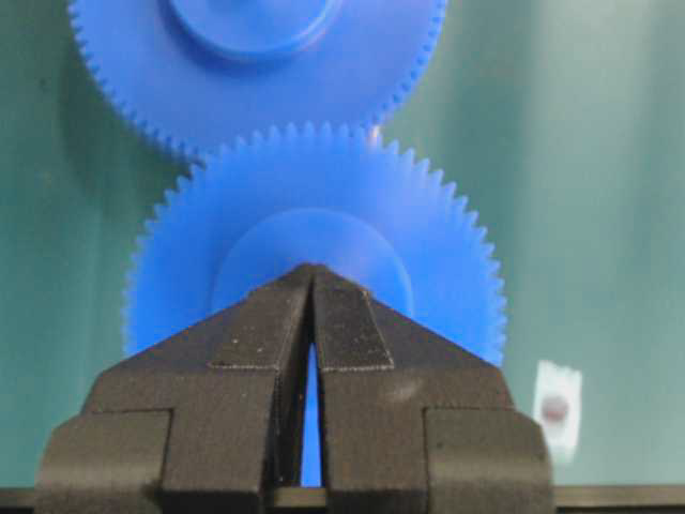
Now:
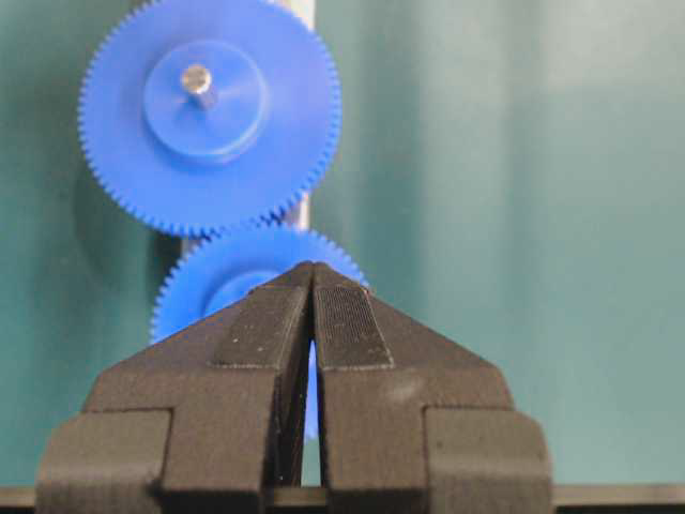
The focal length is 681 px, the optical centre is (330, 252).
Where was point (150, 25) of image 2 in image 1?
out of view
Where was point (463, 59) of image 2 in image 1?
out of view
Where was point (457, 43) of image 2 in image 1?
out of view
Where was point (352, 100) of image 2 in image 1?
out of view
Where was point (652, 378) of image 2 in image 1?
out of view
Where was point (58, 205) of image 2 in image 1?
[37, 99]
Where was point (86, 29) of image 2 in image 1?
out of view
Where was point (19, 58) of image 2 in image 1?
out of view
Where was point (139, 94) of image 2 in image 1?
out of view
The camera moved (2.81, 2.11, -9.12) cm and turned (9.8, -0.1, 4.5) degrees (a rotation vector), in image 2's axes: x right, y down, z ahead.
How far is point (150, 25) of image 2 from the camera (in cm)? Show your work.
In image 1: out of view, so can't triangulate
Depth by eye ≈ 32.6 cm
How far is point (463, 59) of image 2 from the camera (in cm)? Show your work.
In image 1: out of view, so can't triangulate
Depth by eye ≈ 39.0 cm
